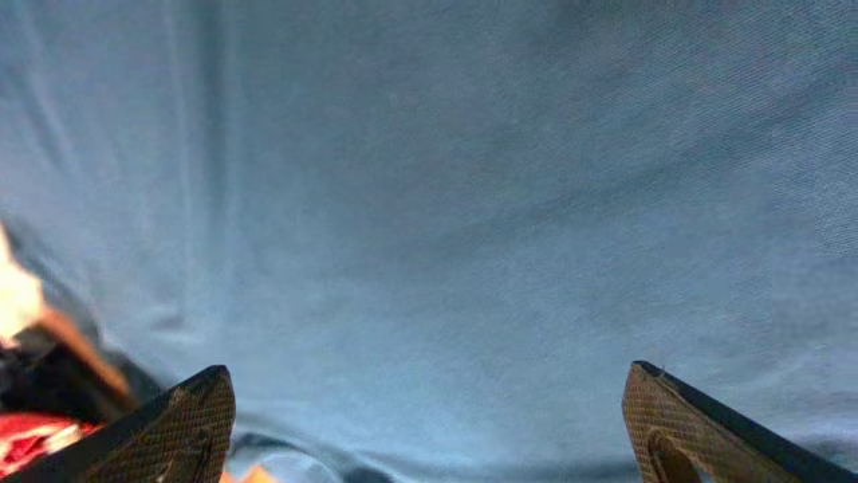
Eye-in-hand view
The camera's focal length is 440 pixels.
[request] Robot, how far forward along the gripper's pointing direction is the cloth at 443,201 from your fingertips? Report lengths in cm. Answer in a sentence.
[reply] Measured along the approach axis, the fingertips are short of the cloth at 443,201 by 11.2 centimetres.
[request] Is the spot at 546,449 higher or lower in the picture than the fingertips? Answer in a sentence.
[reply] In the picture, the spot at 546,449 appears lower than the fingertips.
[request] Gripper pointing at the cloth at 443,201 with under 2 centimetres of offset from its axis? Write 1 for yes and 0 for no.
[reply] 1
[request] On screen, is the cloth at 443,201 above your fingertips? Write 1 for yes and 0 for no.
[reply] 1.
